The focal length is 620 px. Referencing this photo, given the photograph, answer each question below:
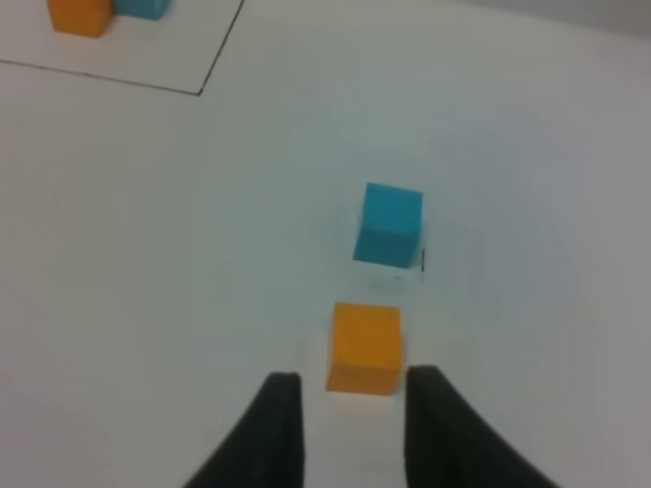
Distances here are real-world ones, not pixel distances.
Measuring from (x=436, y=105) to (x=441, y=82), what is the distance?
0.04 metres

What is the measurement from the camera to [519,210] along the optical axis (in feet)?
1.61

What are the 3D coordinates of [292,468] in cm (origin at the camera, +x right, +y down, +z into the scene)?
(-0.6, 3.5, 9.9)

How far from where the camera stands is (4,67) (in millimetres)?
523

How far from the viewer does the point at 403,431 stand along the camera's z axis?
1.195 ft

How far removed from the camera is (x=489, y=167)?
0.52 meters

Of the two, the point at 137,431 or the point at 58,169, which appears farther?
the point at 58,169

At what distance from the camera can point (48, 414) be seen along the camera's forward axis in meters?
0.35

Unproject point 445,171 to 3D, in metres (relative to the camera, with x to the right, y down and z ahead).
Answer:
(0.096, -0.061, 0.510)

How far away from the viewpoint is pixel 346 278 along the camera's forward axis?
43.1cm

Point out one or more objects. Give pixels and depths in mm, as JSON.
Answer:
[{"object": "blue cube", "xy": [389, 224], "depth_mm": 412}, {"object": "orange cube", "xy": [364, 348], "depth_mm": 350}]

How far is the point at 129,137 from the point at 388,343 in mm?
272

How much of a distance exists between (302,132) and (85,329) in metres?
0.24

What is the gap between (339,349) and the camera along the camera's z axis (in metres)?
0.35

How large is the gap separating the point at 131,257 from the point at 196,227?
5.0 centimetres

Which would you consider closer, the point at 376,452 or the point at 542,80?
the point at 376,452

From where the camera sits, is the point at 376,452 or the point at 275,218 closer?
the point at 376,452

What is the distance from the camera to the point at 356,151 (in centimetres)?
51.1
